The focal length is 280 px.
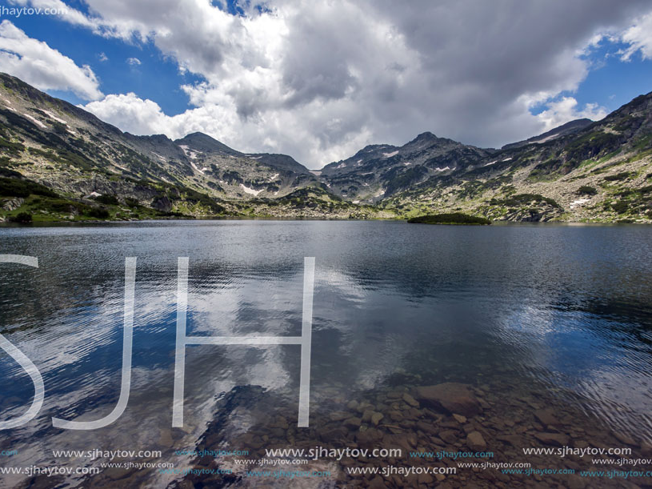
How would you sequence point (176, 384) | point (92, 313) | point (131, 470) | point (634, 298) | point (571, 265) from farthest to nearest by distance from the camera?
point (571, 265), point (634, 298), point (92, 313), point (176, 384), point (131, 470)

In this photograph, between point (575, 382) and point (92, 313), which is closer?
point (575, 382)

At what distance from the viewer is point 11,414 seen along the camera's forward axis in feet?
43.4

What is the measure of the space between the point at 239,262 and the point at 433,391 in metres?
46.9

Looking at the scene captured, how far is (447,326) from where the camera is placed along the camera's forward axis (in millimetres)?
25939

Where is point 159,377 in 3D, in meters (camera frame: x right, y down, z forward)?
(-10.31, 8.24, 16.83)

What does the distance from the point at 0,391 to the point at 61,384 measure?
2.81 m

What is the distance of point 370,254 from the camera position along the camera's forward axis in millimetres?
67896

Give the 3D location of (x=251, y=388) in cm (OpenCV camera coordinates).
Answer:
(-441, 849, 1619)

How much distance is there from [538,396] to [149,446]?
1999 centimetres

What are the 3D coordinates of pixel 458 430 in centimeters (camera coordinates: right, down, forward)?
(620, 886, 1340)

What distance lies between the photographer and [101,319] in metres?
25.7

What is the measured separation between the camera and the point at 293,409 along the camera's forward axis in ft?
47.9

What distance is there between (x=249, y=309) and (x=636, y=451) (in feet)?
91.0

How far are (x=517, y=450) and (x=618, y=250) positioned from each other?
81743mm

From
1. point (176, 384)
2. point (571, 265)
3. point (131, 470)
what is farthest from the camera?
point (571, 265)

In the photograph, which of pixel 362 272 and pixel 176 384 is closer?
pixel 176 384

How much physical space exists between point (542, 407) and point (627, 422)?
10.9ft

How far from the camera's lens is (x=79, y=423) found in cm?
1270

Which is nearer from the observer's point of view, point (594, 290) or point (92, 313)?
point (92, 313)

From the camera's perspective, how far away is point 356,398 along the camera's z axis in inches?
613

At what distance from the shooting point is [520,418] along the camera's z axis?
46.9 feet

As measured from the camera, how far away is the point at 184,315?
27.5m
